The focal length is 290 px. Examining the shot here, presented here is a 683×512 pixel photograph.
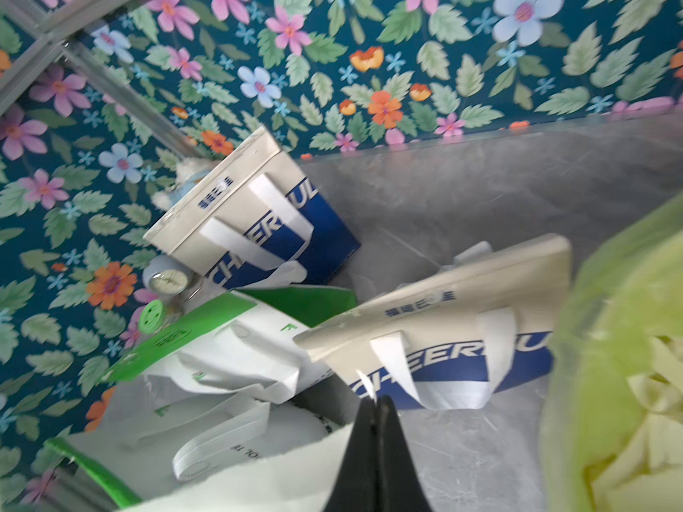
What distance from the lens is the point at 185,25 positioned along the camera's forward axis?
52.6cm

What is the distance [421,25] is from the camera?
16.07 inches

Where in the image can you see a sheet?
[256,479]

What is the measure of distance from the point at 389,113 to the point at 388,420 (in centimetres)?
57.8

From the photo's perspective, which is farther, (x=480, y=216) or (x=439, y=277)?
(x=480, y=216)

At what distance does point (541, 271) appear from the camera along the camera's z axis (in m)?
0.174

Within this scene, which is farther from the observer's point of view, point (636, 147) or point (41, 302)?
point (41, 302)

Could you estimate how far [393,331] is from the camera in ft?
0.745

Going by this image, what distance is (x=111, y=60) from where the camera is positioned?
643 millimetres

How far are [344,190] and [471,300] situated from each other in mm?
490

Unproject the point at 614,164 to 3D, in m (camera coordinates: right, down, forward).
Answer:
(0.426, -0.134, 0.403)

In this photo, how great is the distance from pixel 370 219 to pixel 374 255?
7.9 cm

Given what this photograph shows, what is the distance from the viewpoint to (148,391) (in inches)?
26.13

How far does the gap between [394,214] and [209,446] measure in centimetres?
43.3

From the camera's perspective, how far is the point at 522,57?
0.402 meters

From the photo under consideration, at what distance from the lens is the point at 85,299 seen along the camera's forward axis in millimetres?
713

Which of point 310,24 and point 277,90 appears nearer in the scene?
point 310,24

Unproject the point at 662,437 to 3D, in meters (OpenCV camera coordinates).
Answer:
(0.233, 0.124, 0.188)
